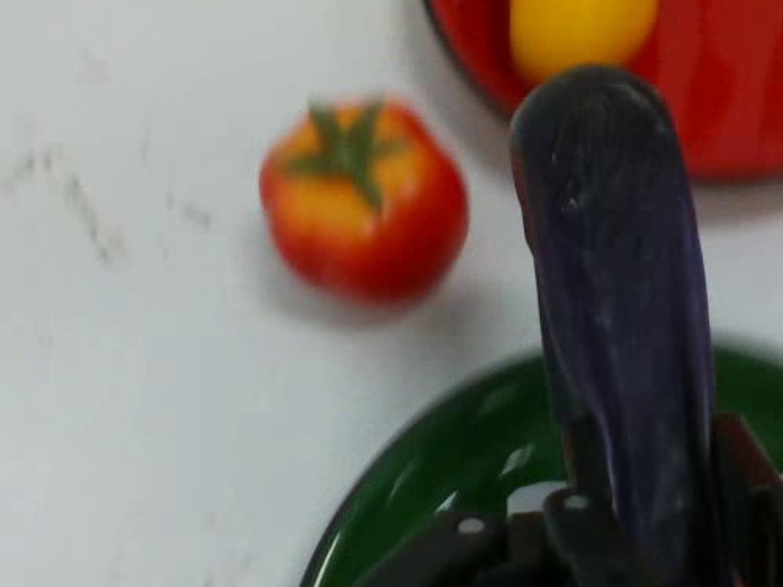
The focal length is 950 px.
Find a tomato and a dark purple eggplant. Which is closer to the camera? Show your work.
Tomato: at (364, 195), depth ≈ 29.4 cm
Dark purple eggplant: at (620, 297), depth ≈ 18.4 cm
Compare the depths: 18.4 < 29.4
Closer: dark purple eggplant
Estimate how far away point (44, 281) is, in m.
0.362
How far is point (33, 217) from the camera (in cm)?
37.4
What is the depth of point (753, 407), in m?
0.298
